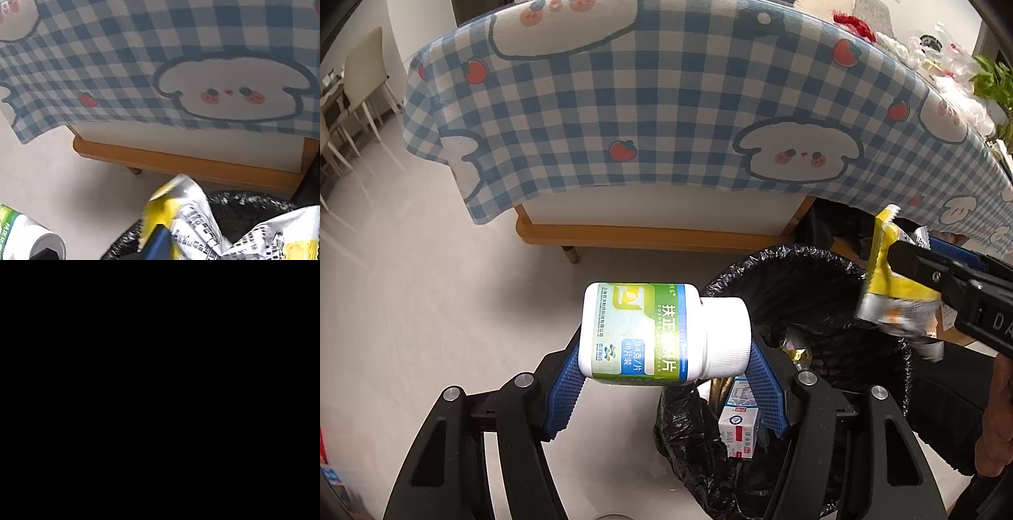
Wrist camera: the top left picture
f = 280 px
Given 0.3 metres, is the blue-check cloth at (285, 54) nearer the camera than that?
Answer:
Yes.
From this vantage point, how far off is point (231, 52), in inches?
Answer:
7
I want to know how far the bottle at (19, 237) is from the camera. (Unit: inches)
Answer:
7
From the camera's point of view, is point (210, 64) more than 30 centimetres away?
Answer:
No.
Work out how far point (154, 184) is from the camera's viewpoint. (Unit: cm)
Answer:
60
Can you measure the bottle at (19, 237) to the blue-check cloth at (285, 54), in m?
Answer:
0.21
